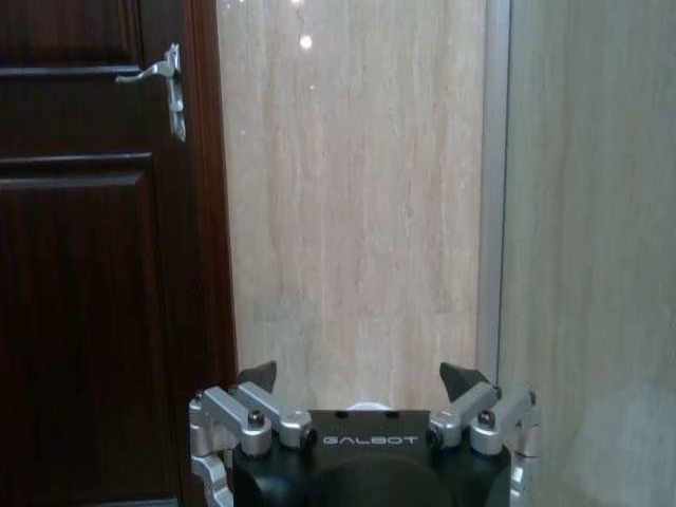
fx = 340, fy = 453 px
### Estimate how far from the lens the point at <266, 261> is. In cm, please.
68.5

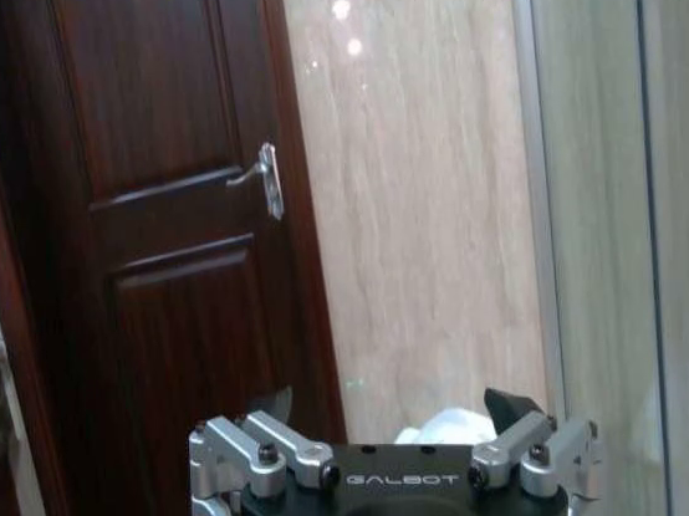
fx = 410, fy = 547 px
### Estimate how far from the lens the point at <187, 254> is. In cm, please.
112.6

